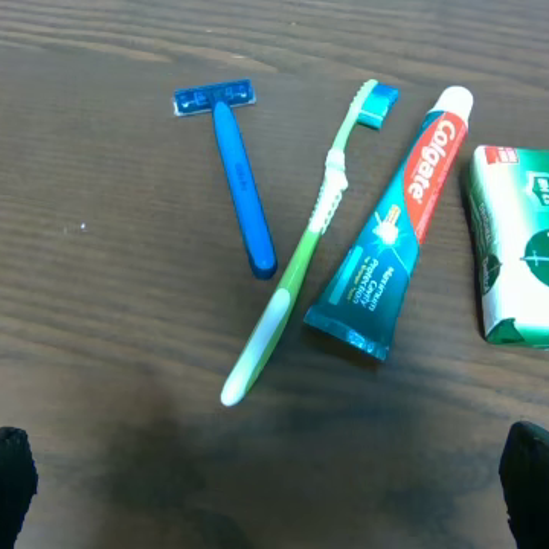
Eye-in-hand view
Measured only along the gripper's pointing direction, how far away from the fingertips is the blue razor located at (212, 98)?
Options: 0.197 metres | 0.387 metres | 0.100 metres | 0.051 metres
Answer: 0.197 metres
Am I supposed to move up or down in my camera frame to point at the blue razor located at (212, 98)?
Options: down | up
Answer: up
For alignment with the blue razor located at (212, 98), would you move the gripper left or right?
Options: right | left
Answer: left
